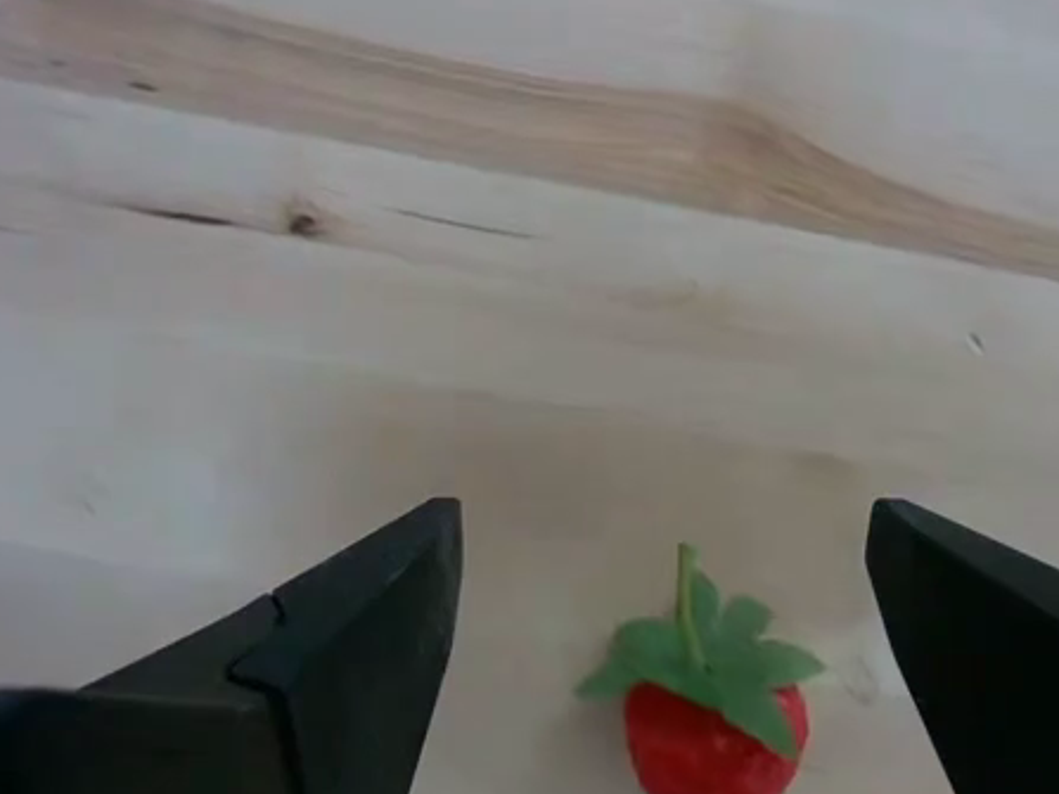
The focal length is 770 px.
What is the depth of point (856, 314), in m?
0.153
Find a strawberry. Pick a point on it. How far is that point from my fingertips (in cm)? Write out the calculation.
Where the fingertips would meet: at (684, 539), depth ~ 11.0 cm
Strawberry: at (704, 674), depth ~ 13.1 cm
Ahead = object depth - fingertip depth = 13.1 - 11.0 = 2.1 cm
Right of the fingertips ~ 0.6 cm
Down from the fingertips ~ 2.7 cm
Straight-line distance = sqrt(ahead**2 + right**2 + down**2) = sqrt(2.1**2 + 0.6**2 + 2.7**2) = 3.5 cm
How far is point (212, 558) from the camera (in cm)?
14.6
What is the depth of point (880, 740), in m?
0.154
